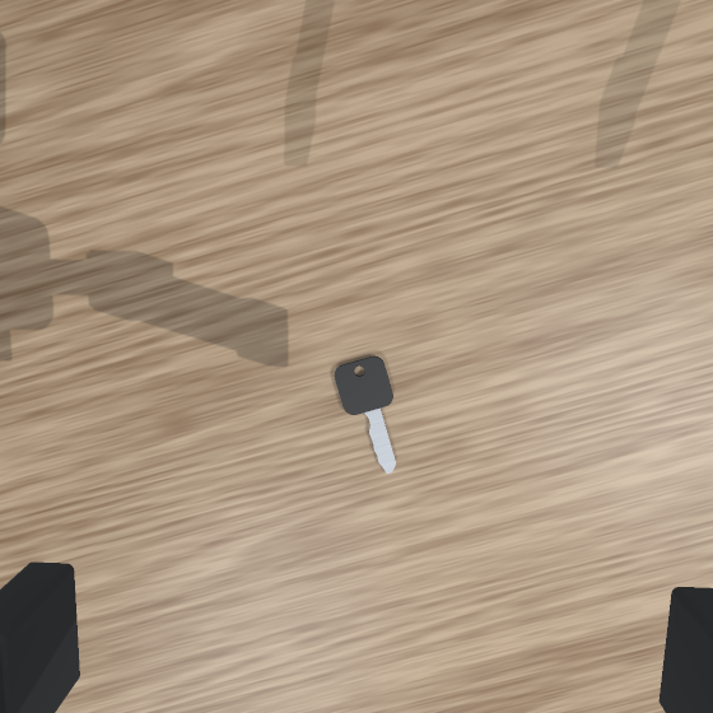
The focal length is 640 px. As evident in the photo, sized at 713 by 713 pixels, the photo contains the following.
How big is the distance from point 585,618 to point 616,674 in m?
0.028

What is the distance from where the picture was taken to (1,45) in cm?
23.0

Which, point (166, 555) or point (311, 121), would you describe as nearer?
point (311, 121)

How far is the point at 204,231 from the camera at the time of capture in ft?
0.779

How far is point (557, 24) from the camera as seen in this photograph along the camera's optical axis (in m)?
0.227

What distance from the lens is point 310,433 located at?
9.71 inches

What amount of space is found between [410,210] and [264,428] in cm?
10.0

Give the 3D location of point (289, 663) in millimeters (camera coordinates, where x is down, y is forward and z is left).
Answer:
(125, 258, 27)

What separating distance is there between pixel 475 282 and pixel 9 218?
0.578ft

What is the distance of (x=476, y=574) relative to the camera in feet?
0.829

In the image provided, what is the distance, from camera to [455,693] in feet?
0.850

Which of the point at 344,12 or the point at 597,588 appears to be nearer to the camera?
the point at 344,12

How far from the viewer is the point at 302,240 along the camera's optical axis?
237mm

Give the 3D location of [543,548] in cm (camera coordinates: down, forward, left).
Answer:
(7.6, 25.1, -7.4)

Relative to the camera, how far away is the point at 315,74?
0.755 feet

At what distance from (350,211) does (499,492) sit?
12.2 centimetres
